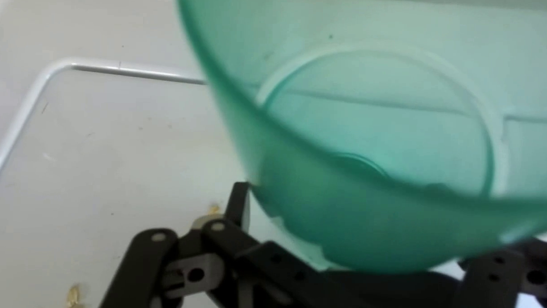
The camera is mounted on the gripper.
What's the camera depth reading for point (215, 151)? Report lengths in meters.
0.194 m

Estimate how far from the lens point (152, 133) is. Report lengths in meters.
0.204 m

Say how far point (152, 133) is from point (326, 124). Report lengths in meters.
0.106 m

